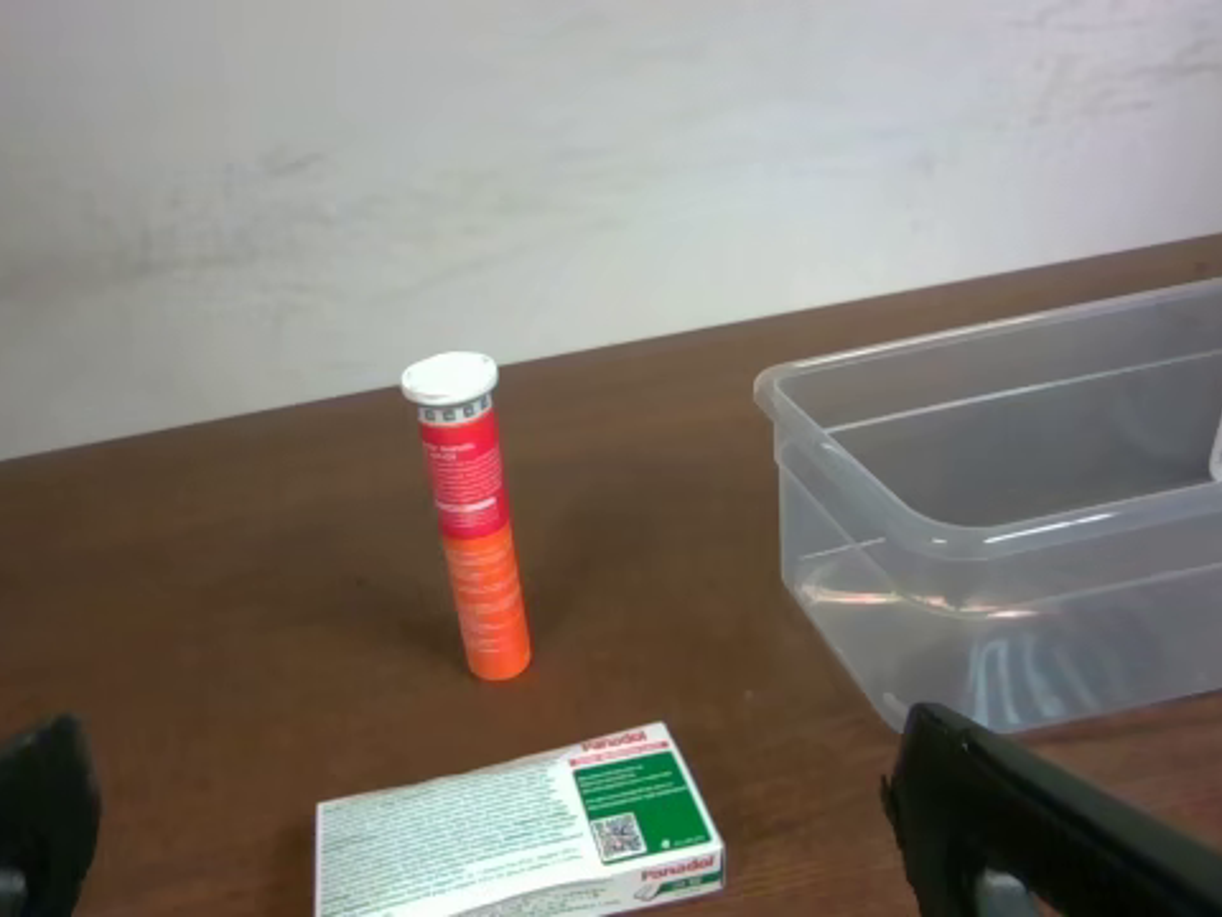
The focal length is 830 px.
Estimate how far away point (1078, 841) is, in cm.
6.6
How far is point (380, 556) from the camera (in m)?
0.441
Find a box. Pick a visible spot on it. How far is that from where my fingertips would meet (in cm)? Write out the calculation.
Where the fingertips would meet: pixel (493, 753), depth ~ 9.5 cm
Box: pixel (1039, 582), depth ~ 24.3 cm
Forward = object depth - fingertip depth = 24.3 - 9.5 = 14.8 cm
Right of the fingertips ~ 16.0 cm
Down from the fingertips ~ 0.2 cm
Straight-line distance = sqrt(forward**2 + right**2 + down**2) = sqrt(14.8**2 + 16.0**2 + 0.2**2) = 21.8 cm
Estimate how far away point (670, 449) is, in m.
0.493
